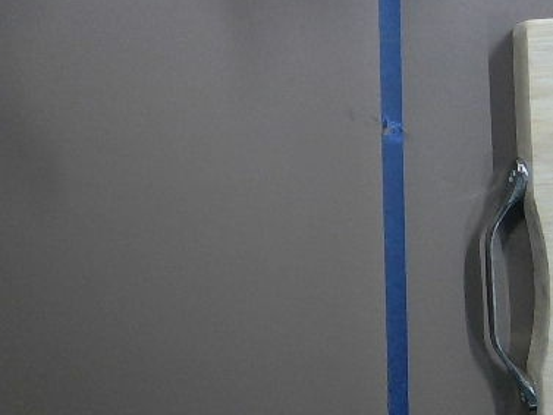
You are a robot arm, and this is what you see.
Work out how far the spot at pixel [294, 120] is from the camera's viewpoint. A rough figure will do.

Somewhere near 32 centimeters.

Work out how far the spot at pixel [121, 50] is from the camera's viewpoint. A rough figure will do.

Somewhere near 32 centimeters.

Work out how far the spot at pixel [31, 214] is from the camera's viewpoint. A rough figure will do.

Somewhere near 33 centimeters.

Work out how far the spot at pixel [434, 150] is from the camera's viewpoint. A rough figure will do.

Somewhere near 32 centimeters.

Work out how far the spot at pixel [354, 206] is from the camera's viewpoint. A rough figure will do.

Somewhere near 32 centimeters.

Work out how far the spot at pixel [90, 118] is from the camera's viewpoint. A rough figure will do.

Somewhere near 32 centimeters.

